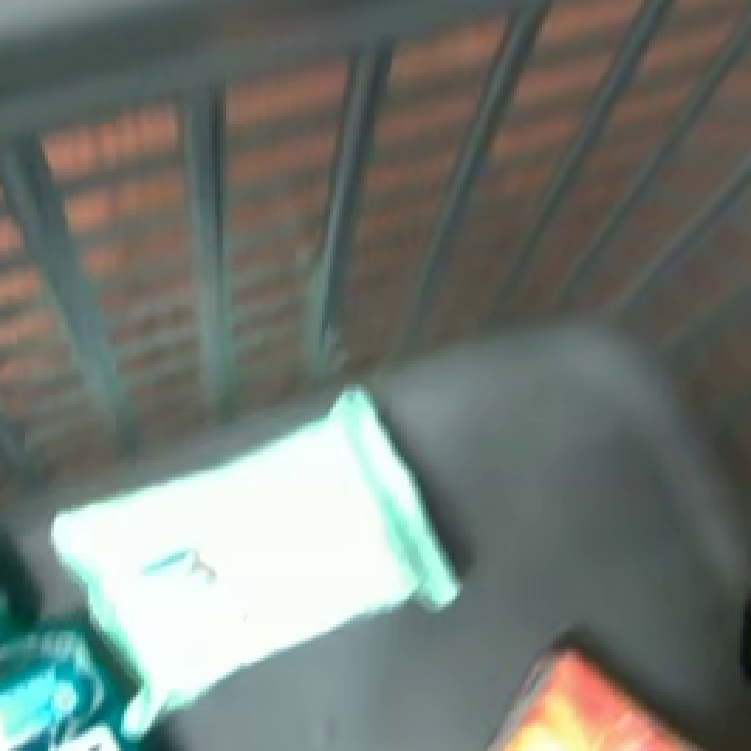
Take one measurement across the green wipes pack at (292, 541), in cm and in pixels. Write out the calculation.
True span: about 11.9 cm
Edges: (99, 623), (416, 490)
Span in pixels = sqrt((416 - 99)^2 + (623 - 490)^2) = 344 px
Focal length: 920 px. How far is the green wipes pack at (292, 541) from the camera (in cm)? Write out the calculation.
Depth = focal length * true span / span in pixels = 920 * 11.9 / 344 = 31.8 cm
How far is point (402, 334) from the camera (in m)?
0.329
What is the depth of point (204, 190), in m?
0.203
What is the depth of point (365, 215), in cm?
24.1
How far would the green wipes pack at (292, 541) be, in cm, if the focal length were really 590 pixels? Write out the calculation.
Depth = focal length * true span / span in pixels = 590 * 11.9 / 344 = 20.4 cm
